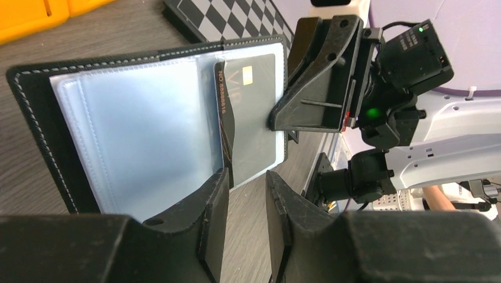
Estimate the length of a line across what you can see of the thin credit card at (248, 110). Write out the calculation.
Physical size ≈ 8.2 cm
Opposite edges: (244, 58), (255, 174)
Size in the image = √((255 - 244)² + (174 - 58)²) = 117 px
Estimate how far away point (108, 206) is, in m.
0.113
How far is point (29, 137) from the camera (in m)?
0.179
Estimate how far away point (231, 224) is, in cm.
31.5
